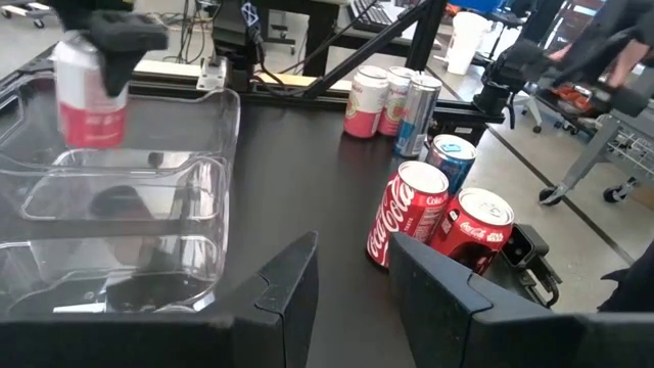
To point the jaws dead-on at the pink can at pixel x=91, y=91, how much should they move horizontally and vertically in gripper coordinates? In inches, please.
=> left by 10.2 in, up by 1.3 in
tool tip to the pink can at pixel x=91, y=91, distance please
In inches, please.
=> 14.5 in
